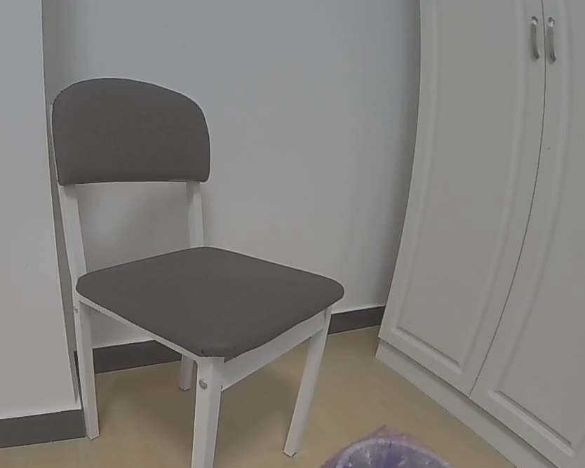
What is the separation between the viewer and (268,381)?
1078mm

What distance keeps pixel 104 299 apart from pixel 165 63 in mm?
689

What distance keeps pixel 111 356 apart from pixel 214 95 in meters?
0.818

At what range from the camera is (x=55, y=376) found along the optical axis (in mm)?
609

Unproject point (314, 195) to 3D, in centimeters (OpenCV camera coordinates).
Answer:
(7.5, -12.8, 128.3)

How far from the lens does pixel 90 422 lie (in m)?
0.656

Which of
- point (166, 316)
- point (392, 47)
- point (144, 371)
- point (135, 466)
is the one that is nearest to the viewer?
point (166, 316)

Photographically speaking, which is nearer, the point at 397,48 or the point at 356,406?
the point at 356,406

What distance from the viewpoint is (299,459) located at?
0.775 meters

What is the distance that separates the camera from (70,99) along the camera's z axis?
555 millimetres

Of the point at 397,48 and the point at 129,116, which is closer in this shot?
the point at 129,116

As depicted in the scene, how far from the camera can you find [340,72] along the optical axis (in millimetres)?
1252

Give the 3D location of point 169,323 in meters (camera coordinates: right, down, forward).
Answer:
(-0.155, 0.113, 0.442)

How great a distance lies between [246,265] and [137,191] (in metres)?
0.407

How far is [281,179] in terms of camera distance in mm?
1197

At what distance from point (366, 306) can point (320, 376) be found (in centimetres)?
49.0

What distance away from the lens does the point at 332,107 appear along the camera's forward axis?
125.8cm

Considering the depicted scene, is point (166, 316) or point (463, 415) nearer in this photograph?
point (166, 316)

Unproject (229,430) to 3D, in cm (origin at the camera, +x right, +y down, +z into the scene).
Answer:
(-13.2, 48.5, 82.0)

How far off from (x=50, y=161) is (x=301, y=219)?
84.3 cm

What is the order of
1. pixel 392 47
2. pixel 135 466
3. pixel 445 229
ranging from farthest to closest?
pixel 392 47
pixel 445 229
pixel 135 466

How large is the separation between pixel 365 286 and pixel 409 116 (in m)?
0.681

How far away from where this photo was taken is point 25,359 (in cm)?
56.6
